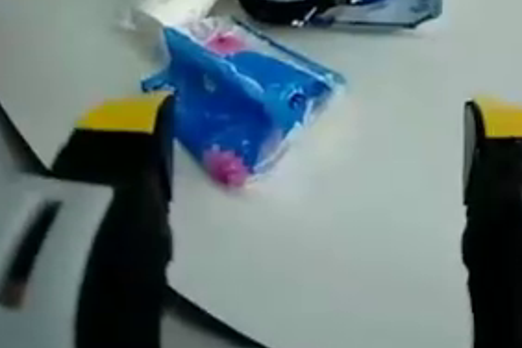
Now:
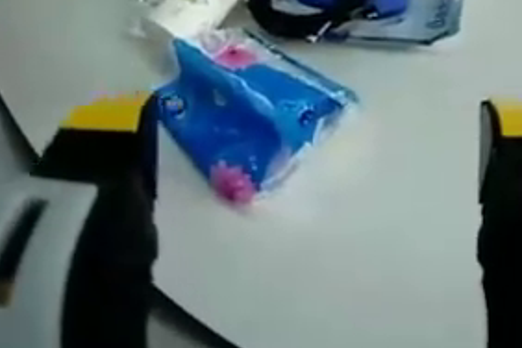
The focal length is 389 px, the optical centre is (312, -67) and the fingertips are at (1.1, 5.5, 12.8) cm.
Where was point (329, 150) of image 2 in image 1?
[318, 132]
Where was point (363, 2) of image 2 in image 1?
out of view
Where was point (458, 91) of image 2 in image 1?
[440, 72]
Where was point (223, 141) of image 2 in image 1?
[214, 126]
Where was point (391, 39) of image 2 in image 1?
[376, 23]
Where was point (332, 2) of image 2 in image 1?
out of view
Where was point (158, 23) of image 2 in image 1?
[147, 13]
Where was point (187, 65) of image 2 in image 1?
[178, 53]
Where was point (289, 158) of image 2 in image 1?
[280, 140]
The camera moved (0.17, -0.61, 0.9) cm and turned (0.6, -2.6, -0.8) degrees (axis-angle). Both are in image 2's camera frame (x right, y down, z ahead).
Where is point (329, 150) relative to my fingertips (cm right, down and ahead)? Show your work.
In image 1: (318, 132)
Lens distortion: too large to triangulate
Depth by eye ≈ 22.3 cm
Right of the camera ≈ 1.1 cm
Down from the camera ≈ 14.0 cm
Offset = (right, down, depth) - fingertips = (1.1, 14.0, 22.3) - (1.1, 5.5, 12.8) = (0.0, 8.5, 9.5) cm
If I closed now, would that point be between the fingertips? no
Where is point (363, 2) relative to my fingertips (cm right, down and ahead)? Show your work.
In image 1: out of view, so can't triangulate
Depth by eye ≈ 30.9 cm
Right of the camera = (x - centre x) · depth / focal length = (363 - 312) · 30.9 / 389 = 4.1 cm
Down from the camera = (y - centre y) · depth / focal length = (2 - (-67)) · 30.9 / 389 = 5.5 cm
Offset = (right, down, depth) - fingertips = (4.1, 5.5, 30.9) - (1.1, 5.5, 12.8) = (3.0, 0.0, 18.1) cm
If I closed now, would that point be between the fingertips? no
